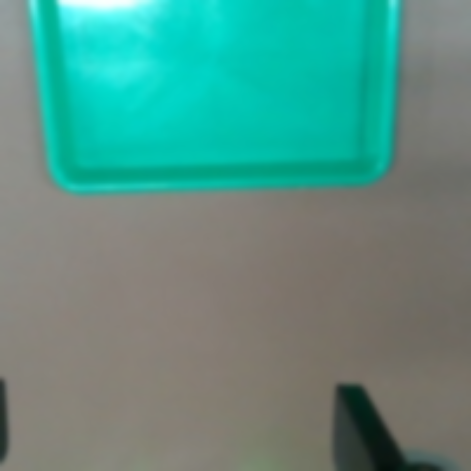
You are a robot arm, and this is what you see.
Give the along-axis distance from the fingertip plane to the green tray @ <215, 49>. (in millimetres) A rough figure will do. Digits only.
391
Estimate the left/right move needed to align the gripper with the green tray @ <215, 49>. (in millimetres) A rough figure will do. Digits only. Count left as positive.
-18
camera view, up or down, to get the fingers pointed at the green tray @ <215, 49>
up
